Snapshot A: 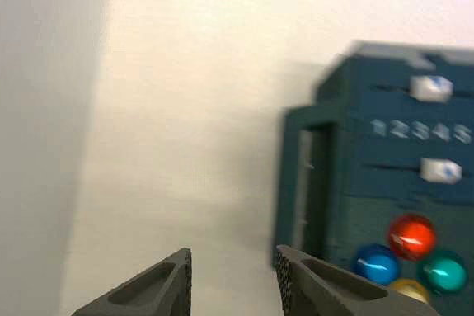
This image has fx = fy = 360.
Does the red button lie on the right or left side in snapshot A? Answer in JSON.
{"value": "right"}
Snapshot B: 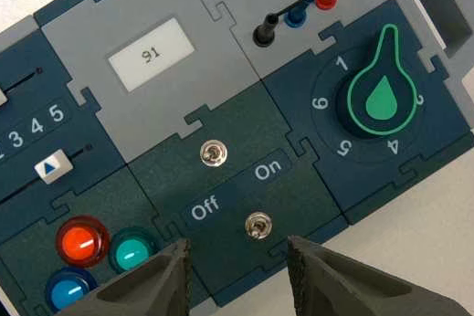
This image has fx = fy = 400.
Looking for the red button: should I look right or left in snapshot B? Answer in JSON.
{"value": "left"}
